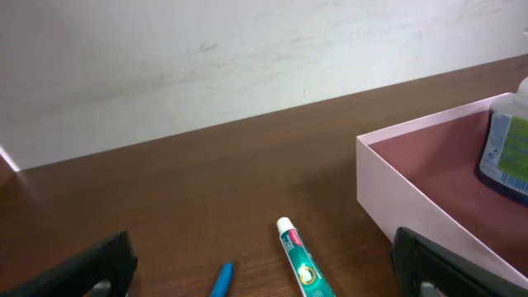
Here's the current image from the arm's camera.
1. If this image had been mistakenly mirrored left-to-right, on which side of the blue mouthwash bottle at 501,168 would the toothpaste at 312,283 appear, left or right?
Right
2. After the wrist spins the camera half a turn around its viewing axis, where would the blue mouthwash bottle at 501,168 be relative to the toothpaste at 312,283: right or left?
Left
